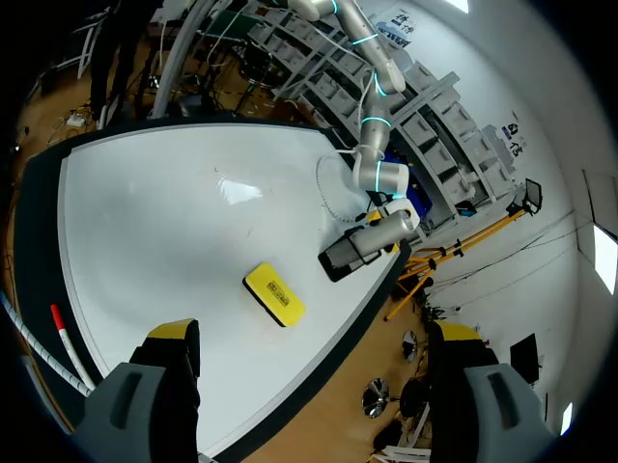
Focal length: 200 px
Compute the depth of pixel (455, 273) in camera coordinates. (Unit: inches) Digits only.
83.5
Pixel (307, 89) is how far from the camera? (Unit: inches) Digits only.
80.6
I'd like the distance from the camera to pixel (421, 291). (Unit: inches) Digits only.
90.4
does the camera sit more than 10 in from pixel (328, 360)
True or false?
True.
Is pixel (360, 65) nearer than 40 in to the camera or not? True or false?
False.
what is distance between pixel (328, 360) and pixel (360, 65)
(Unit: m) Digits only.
2.431
